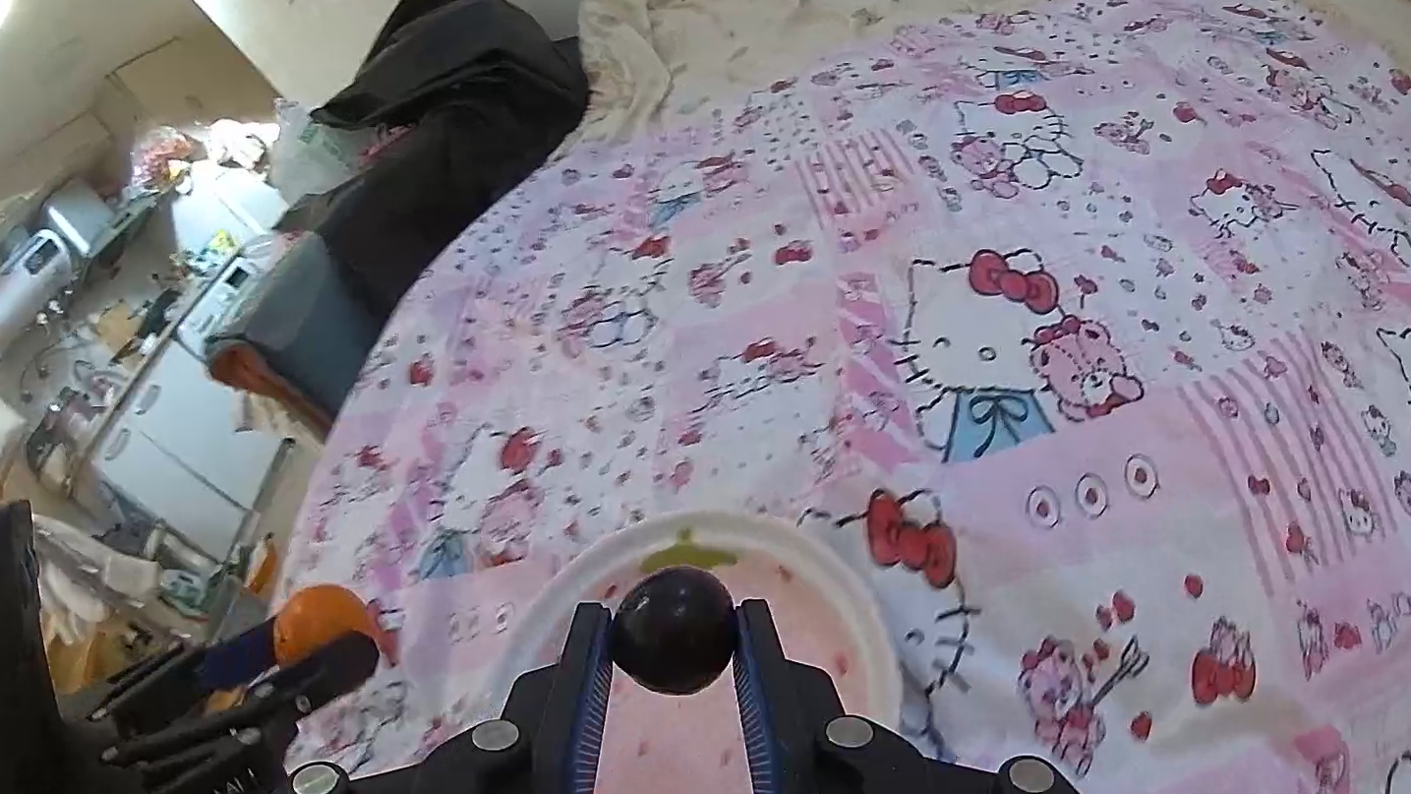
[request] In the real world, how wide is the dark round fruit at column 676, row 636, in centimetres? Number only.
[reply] 2.4
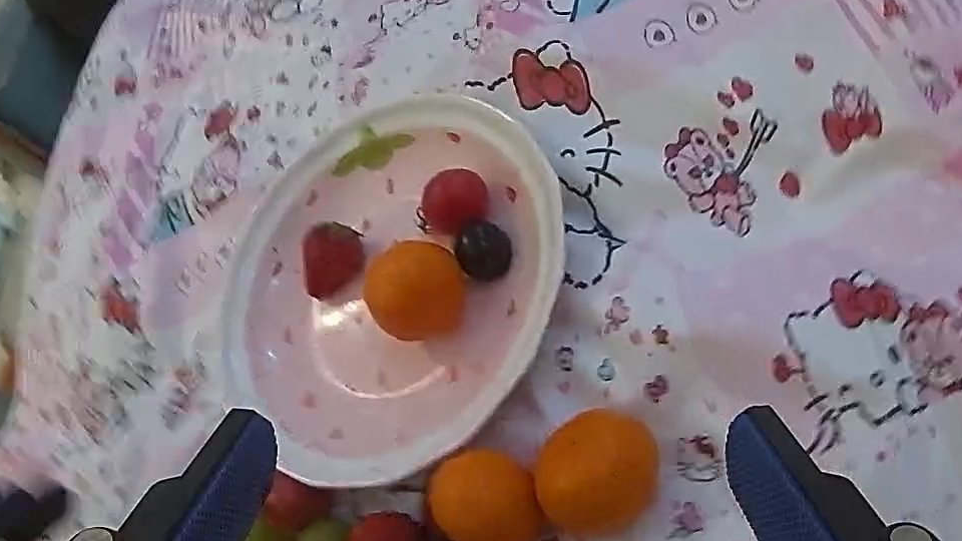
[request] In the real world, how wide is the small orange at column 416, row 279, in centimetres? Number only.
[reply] 4.3
